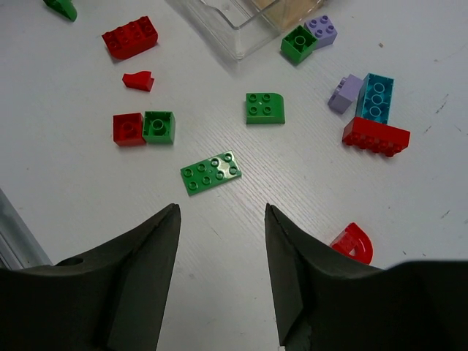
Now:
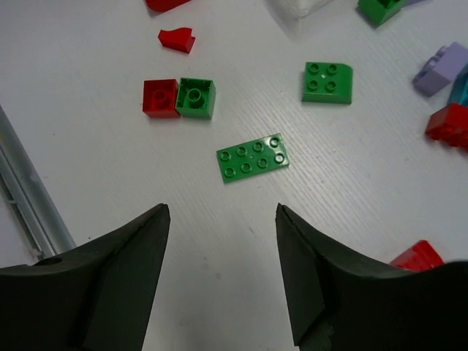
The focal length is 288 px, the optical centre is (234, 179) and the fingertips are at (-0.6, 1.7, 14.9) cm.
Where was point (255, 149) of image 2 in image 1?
[212, 164]
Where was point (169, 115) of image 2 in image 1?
[136, 143]
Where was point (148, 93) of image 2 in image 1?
[117, 125]
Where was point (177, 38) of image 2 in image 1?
[138, 80]
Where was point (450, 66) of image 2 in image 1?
[350, 90]
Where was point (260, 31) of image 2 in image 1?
[207, 72]
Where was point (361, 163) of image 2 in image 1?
[298, 168]
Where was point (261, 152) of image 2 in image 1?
[218, 167]
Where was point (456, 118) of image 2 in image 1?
[360, 127]
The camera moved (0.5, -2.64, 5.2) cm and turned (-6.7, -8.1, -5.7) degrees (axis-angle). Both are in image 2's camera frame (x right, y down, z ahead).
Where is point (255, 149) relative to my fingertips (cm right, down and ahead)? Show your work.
Same point in image 1: (212, 164)
Lens distortion: small
Without the rotation = (212, 164) rotated by (6.7, 8.1, 5.7) degrees = (256, 130)
Parallax in y = 130 - 149 = -19 px
Pixels from centre = 130 - 179 = -49 px
Depth = (focal length × move down - pixels from centre × move ahead) / parallax = (288 × (-2.64) - (-49) × 5.2) / (-19) = (-760.32 - (-254.8)) / (-19) = -505.52 / (-19) = 26.6 cm
Right of the camera = (x - centre x) × depth / focal length = (255 - 234) × 26.6 / 288 = 1.9 cm
Down from the camera = (y - centre y) × depth / focal length = (149 - 179) × 26.6 / 288 = -2.8 cm
Offset = (right, down, depth) - fingertips = (1.9, -2.8, 26.6) - (-0.6, 1.7, 14.9) = (2.5, -4.5, 11.7) cm
Is that point where the fingertips would close? no
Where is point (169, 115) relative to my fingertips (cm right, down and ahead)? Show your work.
Same point in image 1: (136, 143)
Lens distortion: small
Without the rotation = (136, 143) rotated by (6.7, 8.1, 5.7) degrees = (183, 103)
Parallax in x = 183 - 169 = 14 px
Pixels from centre = 183 - 234 = -51 px
Depth = (focal length × move right - pixels from centre × move ahead) / parallax = (288 × 0.5 - (-51) × 5.2) / 14 = (144 - (-265.2)) / 14 = 409.2 / 14 = 29.2 cm
Right of the camera = (x - centre x) × depth / focal length = (169 - 234) × 29.2 / 288 = -6.6 cm
Down from the camera = (y - centre y) × depth / focal length = (115 - 179) × 29.2 / 288 = -6.5 cm
Offset = (right, down, depth) - fingertips = (-6.6, -6.5, 29.2) - (-0.6, 1.7, 14.9) = (-6.0, -8.2, 14.3) cm
Is that point where the fingertips would close? no
